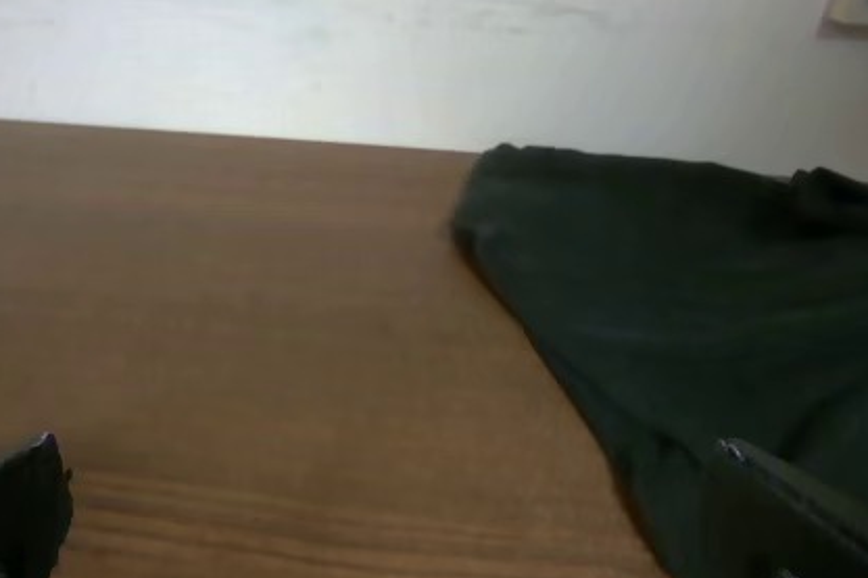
> Forward distance along the gripper's pointing direction, fingertips to the cloth at 812,318?
250 mm
> which way to nudge the arm for the cloth at 812,318, left or right
right
